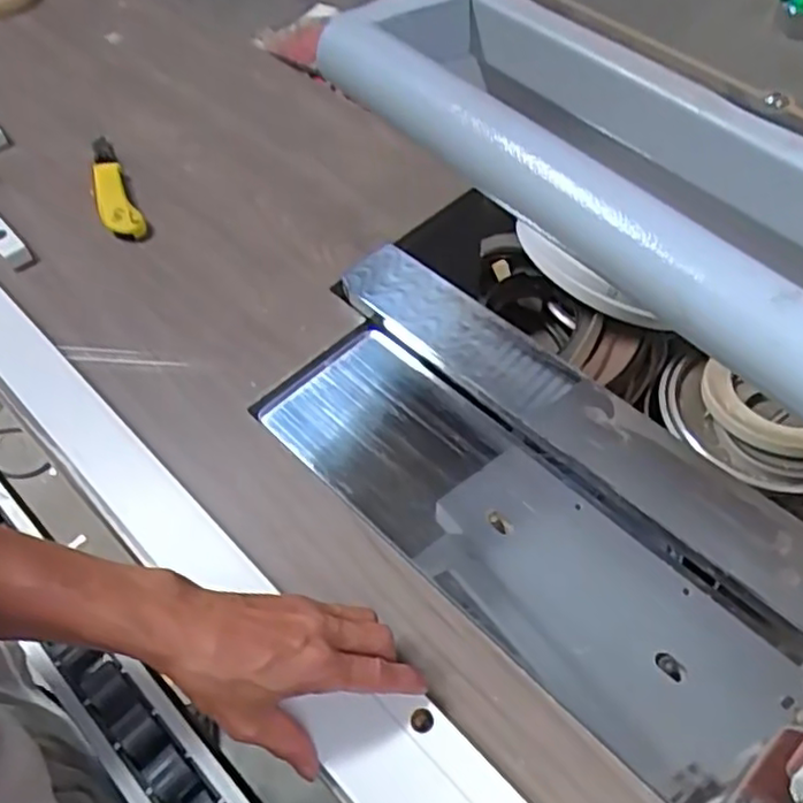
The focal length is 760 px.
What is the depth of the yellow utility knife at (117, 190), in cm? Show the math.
Edge pixels: (95, 140), (142, 241)
Physical size parallel to the image plane ≈ 11.7 cm
Apparent size = sqrt((142 - 95)^2 + (241 - 140)^2) = 111 px
Depth = focal length * physical size / apparent size = 760 * 11.7 / 111 = 80.1 cm
